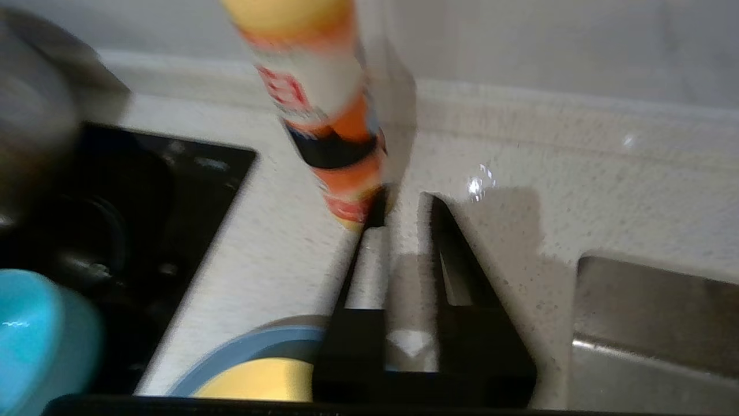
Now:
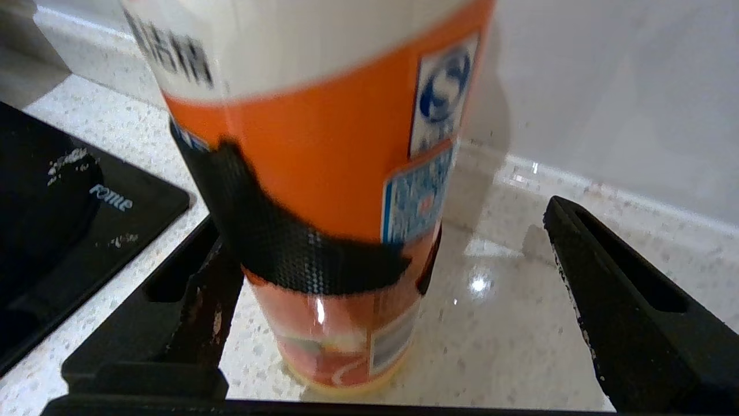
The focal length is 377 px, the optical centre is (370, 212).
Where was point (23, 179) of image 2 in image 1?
[154, 167]
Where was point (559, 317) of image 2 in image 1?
[468, 159]
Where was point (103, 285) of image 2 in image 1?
[231, 206]
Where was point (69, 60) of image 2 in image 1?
[130, 84]
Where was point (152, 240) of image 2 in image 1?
[242, 179]
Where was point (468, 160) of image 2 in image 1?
[406, 88]
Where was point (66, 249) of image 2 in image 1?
[203, 195]
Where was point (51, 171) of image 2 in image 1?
[167, 158]
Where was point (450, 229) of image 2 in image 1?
[405, 130]
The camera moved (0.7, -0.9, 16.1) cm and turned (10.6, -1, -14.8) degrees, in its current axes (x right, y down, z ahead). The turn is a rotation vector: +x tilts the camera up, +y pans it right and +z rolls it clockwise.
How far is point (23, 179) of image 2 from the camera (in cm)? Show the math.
Same point in image 1: (154, 167)
Lens distortion: small
Without the rotation = (154, 167) rotated by (-10.6, 1, 14.8) degrees = (176, 185)
Parallax in x = 176 - 23 = 153 px
Pixels from centre = 176 - 370 = -194 px
Depth = (focal length * move right - pixels from centre * move ahead) / parallax = (377 * 0.7 - (-194) * 16.1) / 153 = (263.9 - (-3123.4)) / 153 = 3387.3 / 153 = 22.1 cm
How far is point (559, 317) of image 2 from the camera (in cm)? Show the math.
Same point in image 1: (468, 159)
Lens distortion: small
Without the rotation = (468, 159) rotated by (-10.6, 1, 14.8) degrees = (476, 256)
Parallax in x = 476 - 559 = -83 px
Pixels from centre = 476 - 370 = 106 px
Depth = (focal length * move right - pixels from centre * move ahead) / parallax = (377 * 0.7 - 106 * 16.1) / (-83) = (263.9 - 1706.6) / (-83) = -1442.7 / (-83) = 17.4 cm
